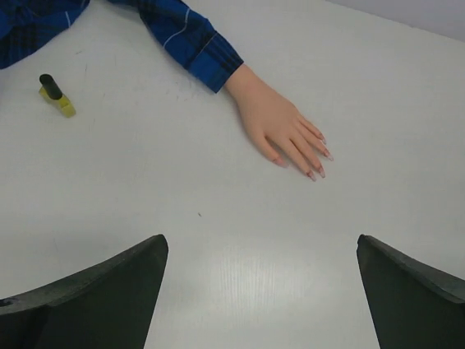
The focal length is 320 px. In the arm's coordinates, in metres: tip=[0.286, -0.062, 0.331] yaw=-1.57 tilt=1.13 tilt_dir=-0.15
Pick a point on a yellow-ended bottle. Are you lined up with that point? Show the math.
Yellow-ended bottle: at (50, 90)
Where the gripper would land if lowered straight down: (197, 262)
Error right in the picture: about -0.188 m
Error up in the picture: about 0.198 m
Picture right, in the arm's axes = (cos(yaw), sin(yaw)) = (cos(-1.57), sin(-1.57)) = (0.001, -1.000)
Picture up, in the arm's axes = (-sin(yaw), cos(yaw)) = (1.000, 0.001)
Move = error right * picture right + error up * picture up = -0.188 * (0.001, -1.000) + 0.198 * (1.000, 0.001) = (0.198, 0.188) m
Target = tip + move = (0.286, -0.062) + (0.198, 0.188) = (0.484, 0.126) m
Distance to move = sqrt(0.198^2 + 0.188^2) = 0.273 m
Lined up (within 0.02 m)? 0.273 >= 0.02, so no
